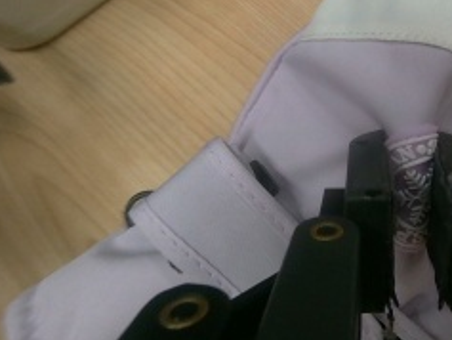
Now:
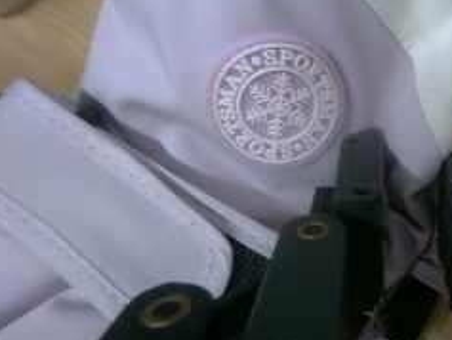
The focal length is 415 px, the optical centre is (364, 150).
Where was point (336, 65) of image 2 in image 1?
hidden
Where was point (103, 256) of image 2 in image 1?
hidden
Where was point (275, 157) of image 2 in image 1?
hidden
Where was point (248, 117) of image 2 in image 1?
hidden
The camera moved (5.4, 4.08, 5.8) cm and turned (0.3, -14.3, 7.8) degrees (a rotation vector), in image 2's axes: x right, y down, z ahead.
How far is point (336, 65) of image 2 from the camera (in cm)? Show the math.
Match in image 1: hidden, so can't triangulate
Depth by eye ≈ 9.2 cm
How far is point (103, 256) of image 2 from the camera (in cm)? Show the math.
Match in image 1: hidden, so can't triangulate
Depth by eye ≈ 8.9 cm
